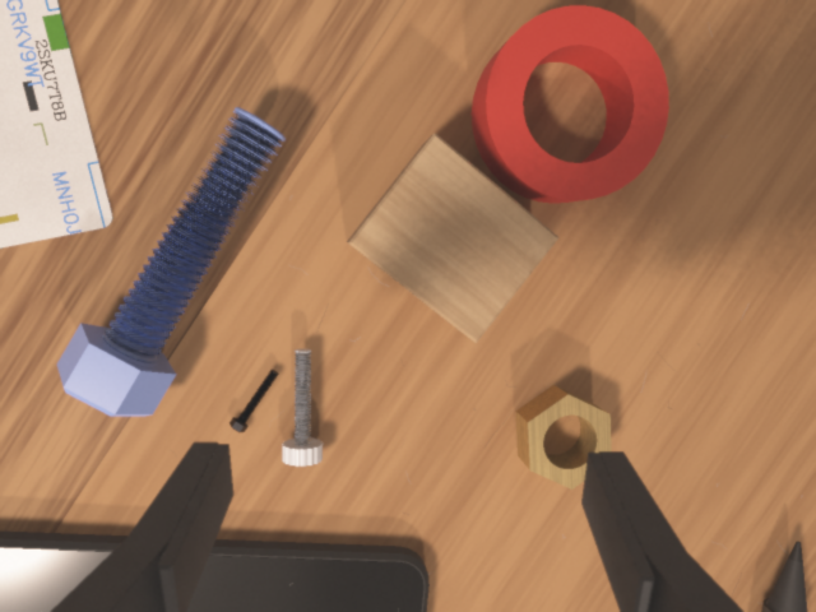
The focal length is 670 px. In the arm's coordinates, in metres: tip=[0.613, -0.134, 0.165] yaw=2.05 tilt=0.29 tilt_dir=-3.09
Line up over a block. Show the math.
Block: at (453, 237)
Where the gripper would land: (377, 382)
Offset right in the image ≈ 0.018 m
Offset up in the image ≈ 0.045 m
Image right, in the arm's axes = (cos(yaw), sin(yaw)) = (cos(2.05), sin(2.05)) = (-0.461, 0.887)
Image up, in the arm's axes = (-sin(yaw), cos(yaw)) = (-0.887, -0.461)
Move = offset right × image right + offset up × image up = 0.018 × (-0.461, 0.887) + 0.045 × (-0.887, -0.461) = (-0.048, -0.005) m
New position = tip + move = (0.613, -0.134) + (-0.048, -0.005) = (0.565, -0.139) m
Distance to move = √((-0.048)² + (-0.005)²) = 0.048 m
Lined up before moving (within 0.02 m)? 0.048 ≥ 0.02, so no
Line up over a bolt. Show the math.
Bolt: at (302, 439)
Where the gripper would land: (377, 382)
Offset right in the image ≈ -0.023 m
Offset up in the image ≈ -0.015 m
Image right, in the arm's axes = (cos(yaw), sin(yaw)) = (cos(2.05), sin(2.05)) = (-0.461, 0.887)
Image up, in the arm's axes = (-sin(yaw), cos(yaw)) = (-0.887, -0.461)
Move = offset right × image right + offset up × image up = -0.023 × (-0.461, 0.887) + (-0.015) × (-0.887, -0.461) = (0.024, -0.013) m
New position = tip + move = (0.613, -0.134) + (0.024, -0.013) = (0.637, -0.147) m
Distance to move = √(0.024² + (-0.013)²) = 0.027 m
Lined up before moving (within 0.02 m)? 0.027 ≥ 0.02, so no
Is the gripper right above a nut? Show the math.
Nut: at (542, 417)
Where the gripper would land: (377, 382)
Offset right in the image ≈ 0.048 m
Offset up in the image ≈ -0.008 m
Image right, in the arm's axes = (cos(yaw), sin(yaw)) = (cos(2.05), sin(2.05)) = (-0.461, 0.887)
Image up, in the arm's axes = (-sin(yaw), cos(yaw)) = (-0.887, -0.461)
Move = offset right × image right + offset up × image up = 0.048 × (-0.461, 0.887) + (-0.008) × (-0.887, -0.461) = (-0.015, 0.046) m
New position = tip + move = (0.613, -0.134) + (-0.015, 0.046) = (0.598, -0.088) m
Distance to move = √((-0.015)² + 0.046²) = 0.048 m
Lined up (within 0.02 m)? 0.048 ≥ 0.02, so no
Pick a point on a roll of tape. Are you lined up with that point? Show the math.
Roll of tape: at (617, 82)
Where the gripper would land: (377, 382)
Offset right in the image ≈ 0.066 m
Offset up in the image ≈ 0.091 m
Image right, in the arm's axes = (cos(yaw), sin(yaw)) = (cos(2.05), sin(2.05)) = (-0.461, 0.887)
Image up, in the arm's axes = (-sin(yaw), cos(yaw)) = (-0.887, -0.461)
Move = offset right × image right + offset up × image up = 0.066 × (-0.461, 0.887) + 0.091 × (-0.887, -0.461) = (-0.111, 0.017) m
New position = tip + move = (0.613, -0.134) + (-0.111, 0.017) = (0.502, -0.117) m
Distance to move = √((-0.111)² + 0.017²) = 0.112 m
Lined up (within 0.02 m)? 0.112 ≥ 0.02, so no
